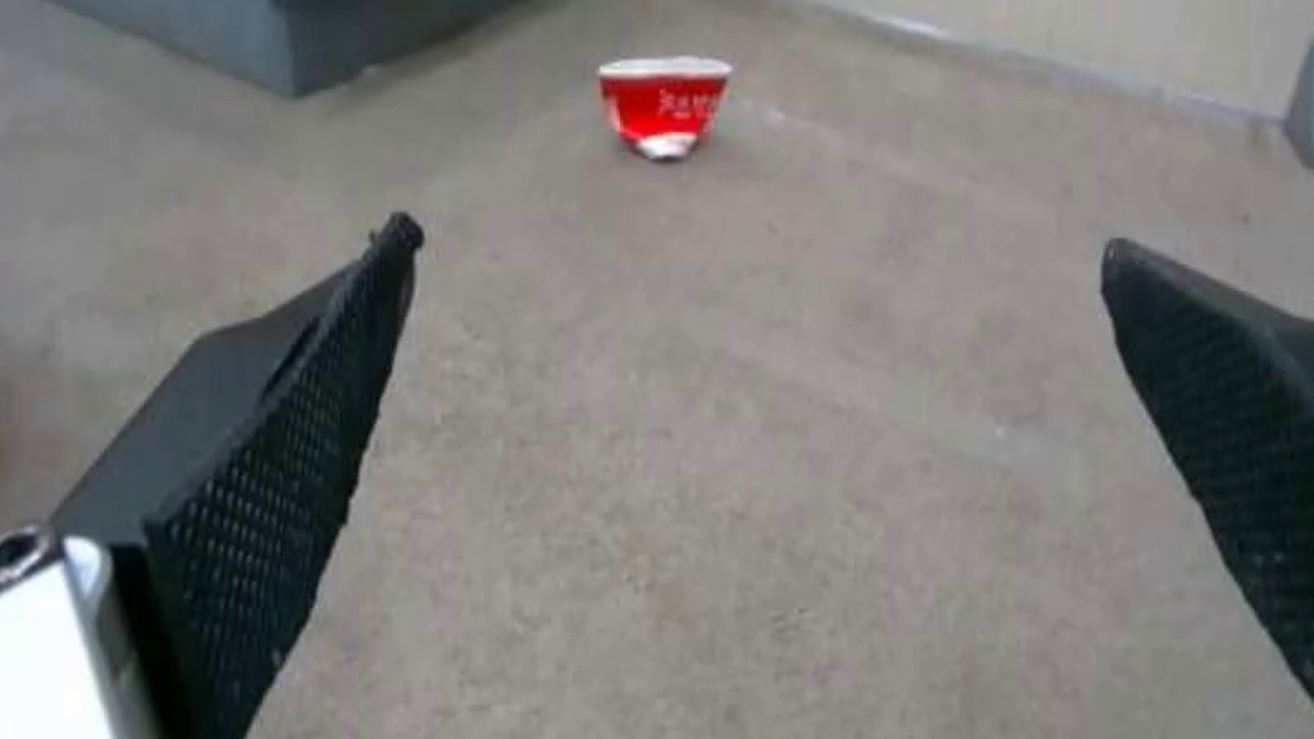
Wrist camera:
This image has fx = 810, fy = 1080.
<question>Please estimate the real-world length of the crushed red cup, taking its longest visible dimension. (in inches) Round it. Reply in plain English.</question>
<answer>5 in, roughly.</answer>
